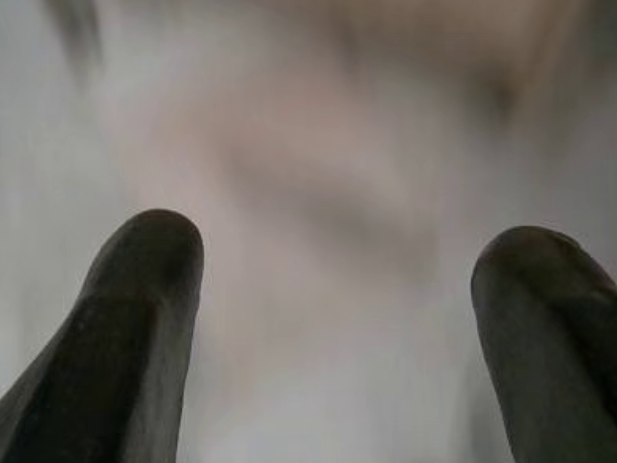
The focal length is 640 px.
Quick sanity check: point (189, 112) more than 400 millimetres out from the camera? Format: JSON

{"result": true}

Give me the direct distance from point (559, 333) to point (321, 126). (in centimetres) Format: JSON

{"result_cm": 68.6}

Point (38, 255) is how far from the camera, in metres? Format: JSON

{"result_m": 0.672}

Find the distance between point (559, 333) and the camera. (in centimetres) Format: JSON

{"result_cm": 7.5}

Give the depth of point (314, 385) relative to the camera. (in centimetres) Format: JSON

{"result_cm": 58.6}

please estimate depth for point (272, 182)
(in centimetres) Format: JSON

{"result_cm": 71.6}

